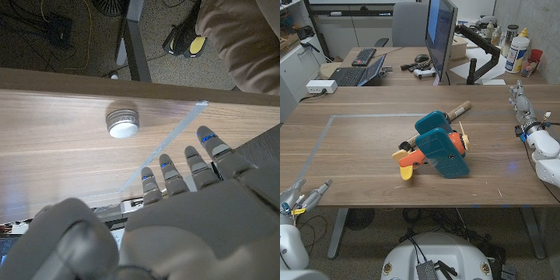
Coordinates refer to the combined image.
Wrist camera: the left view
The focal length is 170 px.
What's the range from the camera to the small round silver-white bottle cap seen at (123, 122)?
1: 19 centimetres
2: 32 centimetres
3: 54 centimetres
1
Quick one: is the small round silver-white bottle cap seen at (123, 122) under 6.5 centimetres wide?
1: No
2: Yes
2
